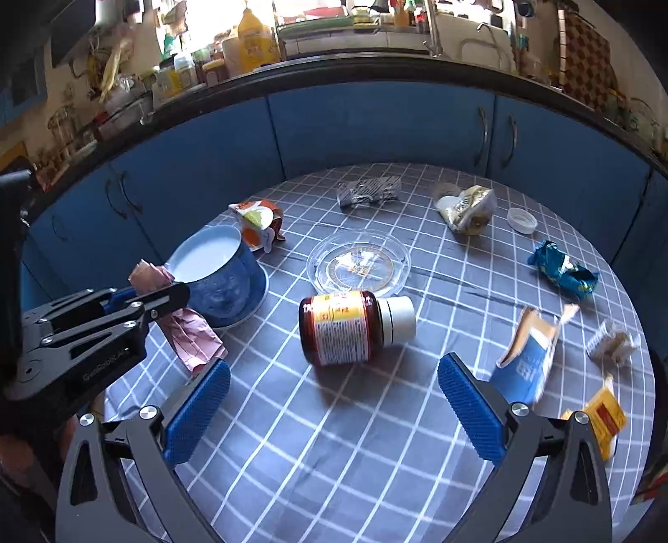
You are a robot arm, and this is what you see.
The real-world distance between the silver wrapper at (368, 190) and the torn blue carton at (526, 359) is approximately 23 centimetres.
Judging by eye, the orange-green pouch at (259, 224) is 23 centimetres from the camera.
Of the spot at (309, 295) and the torn blue carton at (526, 359), nearest the camera position is the torn blue carton at (526, 359).
Looking at the brown pill bottle at (351, 330) and the silver wrapper at (368, 190), what sits nearer the lens is the brown pill bottle.
